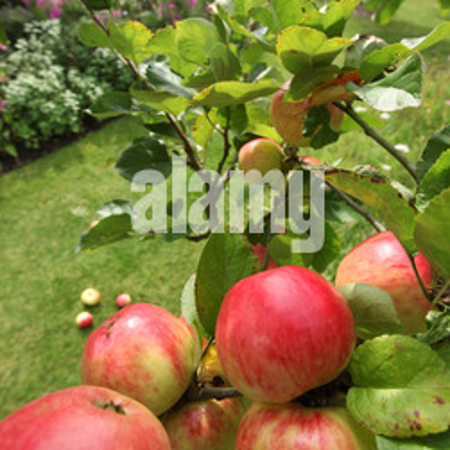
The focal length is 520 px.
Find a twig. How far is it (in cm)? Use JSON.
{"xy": [149, 88], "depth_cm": 45.7}
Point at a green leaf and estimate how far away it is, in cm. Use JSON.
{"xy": [404, 388], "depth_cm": 23.8}
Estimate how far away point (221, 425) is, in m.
0.308
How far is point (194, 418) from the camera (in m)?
0.307
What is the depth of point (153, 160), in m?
0.438
